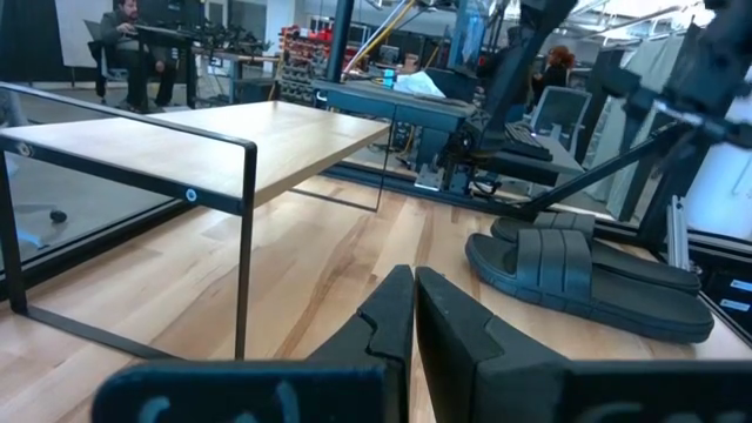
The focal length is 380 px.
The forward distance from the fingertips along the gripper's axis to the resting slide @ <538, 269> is 328 mm.
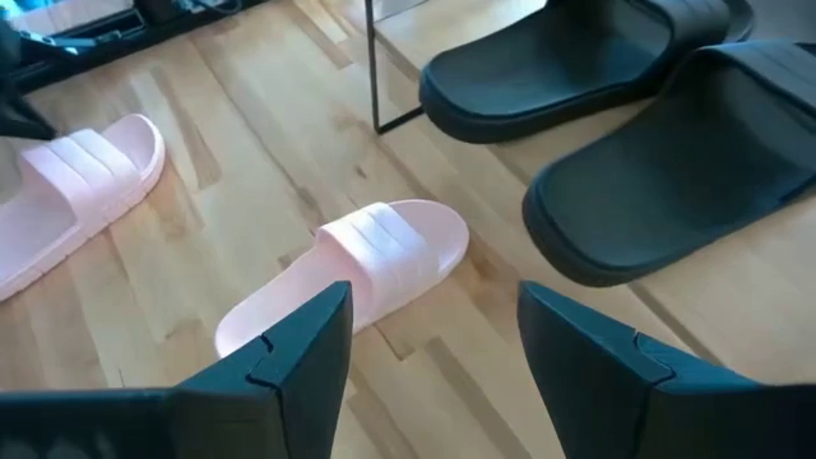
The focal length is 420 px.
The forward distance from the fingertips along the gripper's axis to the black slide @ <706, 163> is 164 mm.
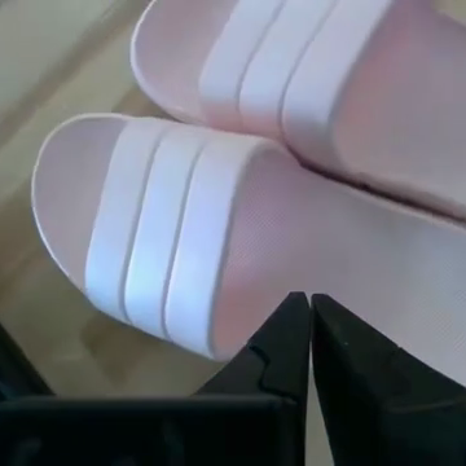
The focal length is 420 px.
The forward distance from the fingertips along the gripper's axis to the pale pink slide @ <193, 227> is 65 mm.
